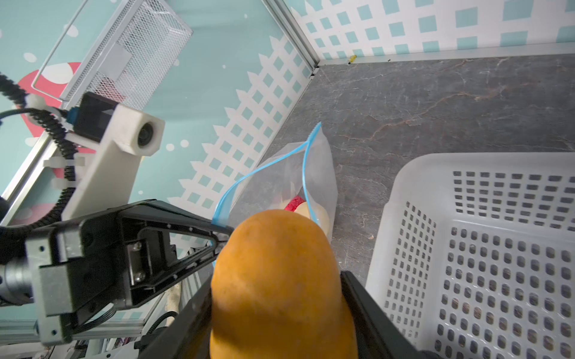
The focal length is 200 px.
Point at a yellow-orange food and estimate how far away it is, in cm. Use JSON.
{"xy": [280, 310], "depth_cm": 6.4}
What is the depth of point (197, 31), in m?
0.505
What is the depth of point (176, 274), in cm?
15.4
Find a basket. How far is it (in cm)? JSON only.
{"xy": [470, 282], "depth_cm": 23.9}
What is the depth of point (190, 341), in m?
0.069
